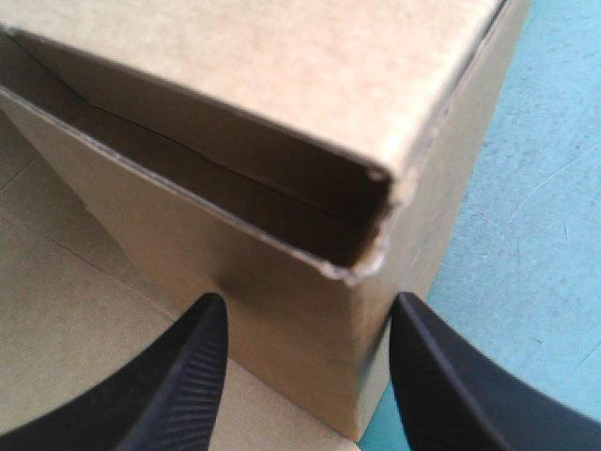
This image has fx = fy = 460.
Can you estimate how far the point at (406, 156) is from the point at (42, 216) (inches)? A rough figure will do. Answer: roughly 12 in
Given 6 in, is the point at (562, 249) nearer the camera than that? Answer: no
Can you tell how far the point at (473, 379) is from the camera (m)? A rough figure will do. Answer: roughly 0.08 m
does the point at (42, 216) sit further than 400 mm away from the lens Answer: no
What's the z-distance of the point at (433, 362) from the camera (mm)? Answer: roughly 87 mm
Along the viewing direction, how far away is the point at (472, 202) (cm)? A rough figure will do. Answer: roughly 28 cm
